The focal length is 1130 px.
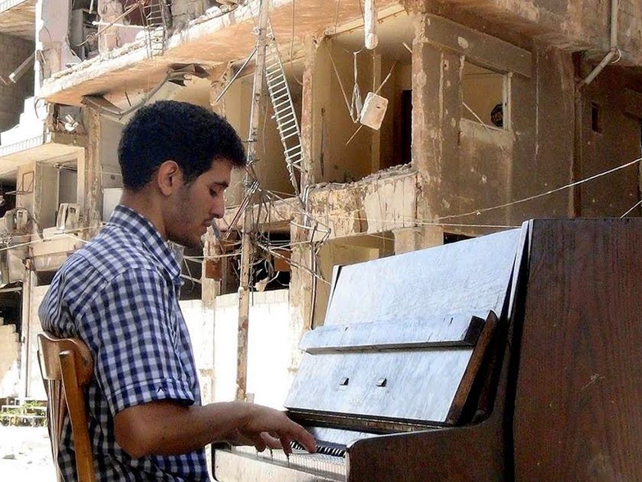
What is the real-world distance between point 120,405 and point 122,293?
0.27 metres

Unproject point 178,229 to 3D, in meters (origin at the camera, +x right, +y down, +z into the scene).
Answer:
(-0.39, -0.03, 3.05)

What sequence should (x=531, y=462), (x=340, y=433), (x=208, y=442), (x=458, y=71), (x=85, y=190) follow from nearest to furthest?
1. (x=208, y=442)
2. (x=531, y=462)
3. (x=340, y=433)
4. (x=458, y=71)
5. (x=85, y=190)

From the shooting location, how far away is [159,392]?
104 inches

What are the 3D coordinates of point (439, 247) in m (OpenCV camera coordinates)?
(0.46, 0.02, 4.45)

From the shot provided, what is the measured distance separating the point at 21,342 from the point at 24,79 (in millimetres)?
7639

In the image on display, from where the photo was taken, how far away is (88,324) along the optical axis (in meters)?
2.72

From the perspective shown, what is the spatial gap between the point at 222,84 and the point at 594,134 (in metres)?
6.85

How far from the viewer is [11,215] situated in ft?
84.7

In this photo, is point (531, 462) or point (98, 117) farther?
point (98, 117)

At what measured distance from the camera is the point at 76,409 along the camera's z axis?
2.75m

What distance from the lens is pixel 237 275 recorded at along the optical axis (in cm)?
2137

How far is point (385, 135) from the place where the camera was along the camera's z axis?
20.3 m

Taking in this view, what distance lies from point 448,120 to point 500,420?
1467 centimetres

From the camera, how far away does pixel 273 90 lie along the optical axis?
19.5 meters

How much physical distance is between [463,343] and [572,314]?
1.13ft

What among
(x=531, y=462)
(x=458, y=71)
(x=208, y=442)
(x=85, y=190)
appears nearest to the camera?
(x=208, y=442)

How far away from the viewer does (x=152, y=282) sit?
108 inches

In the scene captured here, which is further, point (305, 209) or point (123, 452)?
point (305, 209)

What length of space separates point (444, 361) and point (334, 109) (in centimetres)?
1590

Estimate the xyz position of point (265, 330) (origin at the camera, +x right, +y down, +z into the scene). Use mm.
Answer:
(-953, 1545, 19461)

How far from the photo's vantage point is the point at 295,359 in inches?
726
